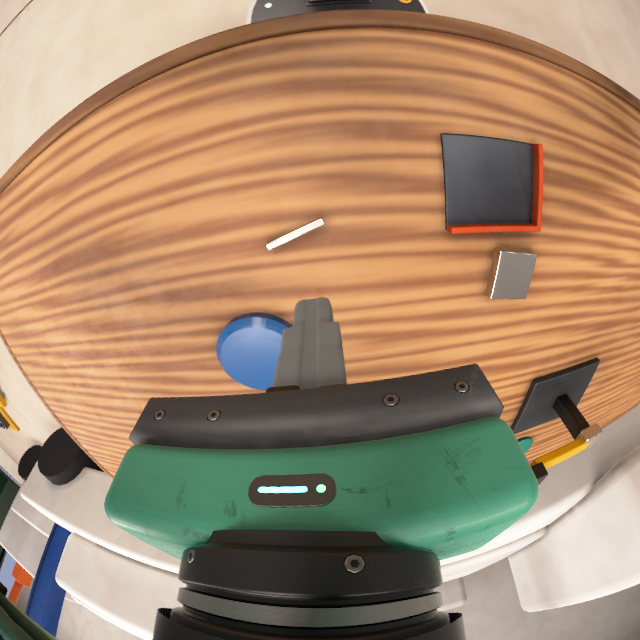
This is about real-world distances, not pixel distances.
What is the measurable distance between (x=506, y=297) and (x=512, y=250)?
0.057 m

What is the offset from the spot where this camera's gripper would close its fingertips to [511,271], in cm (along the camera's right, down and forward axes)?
(22.1, -5.1, 9.5)

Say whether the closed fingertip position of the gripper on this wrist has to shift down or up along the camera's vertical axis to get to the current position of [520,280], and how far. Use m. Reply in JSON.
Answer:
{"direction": "up", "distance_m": 0.042}

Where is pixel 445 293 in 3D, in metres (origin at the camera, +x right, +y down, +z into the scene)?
(0.142, -0.030, 0.291)

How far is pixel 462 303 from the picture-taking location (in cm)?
29.7

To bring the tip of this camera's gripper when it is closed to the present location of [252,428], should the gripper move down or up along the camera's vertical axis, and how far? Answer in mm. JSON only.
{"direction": "down", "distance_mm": 33}

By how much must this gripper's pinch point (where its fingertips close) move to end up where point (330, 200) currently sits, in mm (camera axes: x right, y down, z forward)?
(13, -107, 77)

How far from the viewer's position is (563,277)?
0.276 m

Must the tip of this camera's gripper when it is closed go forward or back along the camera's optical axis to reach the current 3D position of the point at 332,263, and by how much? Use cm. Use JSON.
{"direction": "forward", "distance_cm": 10.9}

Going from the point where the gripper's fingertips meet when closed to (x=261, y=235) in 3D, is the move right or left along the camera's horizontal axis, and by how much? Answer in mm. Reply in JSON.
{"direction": "left", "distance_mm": 54}

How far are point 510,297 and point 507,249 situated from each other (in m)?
0.060

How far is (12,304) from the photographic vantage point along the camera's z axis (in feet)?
0.932

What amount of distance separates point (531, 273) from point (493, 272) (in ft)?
0.186

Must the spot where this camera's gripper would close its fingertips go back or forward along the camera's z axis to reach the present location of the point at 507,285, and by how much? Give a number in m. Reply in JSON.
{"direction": "forward", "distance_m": 0.104}

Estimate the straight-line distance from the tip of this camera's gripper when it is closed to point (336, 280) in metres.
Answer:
0.126

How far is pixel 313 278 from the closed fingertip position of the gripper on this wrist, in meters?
0.123

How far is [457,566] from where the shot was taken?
3.197 feet

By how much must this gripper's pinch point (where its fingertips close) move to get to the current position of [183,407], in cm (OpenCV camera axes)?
(-4.0, 3.2, -8.7)

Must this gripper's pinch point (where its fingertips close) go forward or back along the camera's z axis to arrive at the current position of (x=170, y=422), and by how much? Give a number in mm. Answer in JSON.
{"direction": "back", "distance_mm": 93}

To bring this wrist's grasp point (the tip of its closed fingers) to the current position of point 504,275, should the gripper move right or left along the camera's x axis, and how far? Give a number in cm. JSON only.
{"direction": "right", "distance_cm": 21.1}
